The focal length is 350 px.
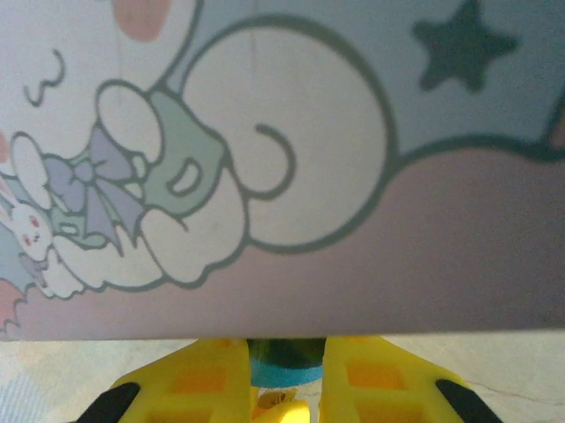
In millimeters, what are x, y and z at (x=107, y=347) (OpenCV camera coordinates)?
(-119, 94, 240)

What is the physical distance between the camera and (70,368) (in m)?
0.290

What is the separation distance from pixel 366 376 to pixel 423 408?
1.6 cm

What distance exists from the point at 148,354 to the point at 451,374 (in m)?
0.195

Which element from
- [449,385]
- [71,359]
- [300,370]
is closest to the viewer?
[449,385]

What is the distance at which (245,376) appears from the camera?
65mm

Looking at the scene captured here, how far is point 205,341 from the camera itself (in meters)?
0.079

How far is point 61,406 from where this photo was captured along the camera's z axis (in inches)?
13.38

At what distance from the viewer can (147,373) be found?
0.067 metres

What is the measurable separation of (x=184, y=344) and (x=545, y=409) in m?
0.158

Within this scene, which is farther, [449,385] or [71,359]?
[71,359]

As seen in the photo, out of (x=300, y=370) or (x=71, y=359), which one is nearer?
(x=300, y=370)

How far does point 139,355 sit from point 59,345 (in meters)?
0.114

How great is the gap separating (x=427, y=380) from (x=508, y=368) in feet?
0.208

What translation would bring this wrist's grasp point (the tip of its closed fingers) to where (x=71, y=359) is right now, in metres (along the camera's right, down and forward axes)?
(-0.171, 0.085, 0.188)

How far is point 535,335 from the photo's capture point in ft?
0.322

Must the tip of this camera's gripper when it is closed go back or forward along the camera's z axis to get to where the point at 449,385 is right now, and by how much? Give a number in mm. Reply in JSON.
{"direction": "back", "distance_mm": 32}

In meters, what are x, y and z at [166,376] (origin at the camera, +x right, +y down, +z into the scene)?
(-0.021, 0.031, 0.066)

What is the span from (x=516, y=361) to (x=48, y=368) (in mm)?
369

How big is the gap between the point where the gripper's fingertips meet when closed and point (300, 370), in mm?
8

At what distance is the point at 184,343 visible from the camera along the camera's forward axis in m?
0.189

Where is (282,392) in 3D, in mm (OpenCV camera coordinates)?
(1, 54, 103)

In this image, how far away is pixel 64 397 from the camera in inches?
12.80

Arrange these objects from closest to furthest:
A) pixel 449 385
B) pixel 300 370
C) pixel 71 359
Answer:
pixel 449 385
pixel 300 370
pixel 71 359

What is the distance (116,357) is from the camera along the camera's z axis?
0.237 meters
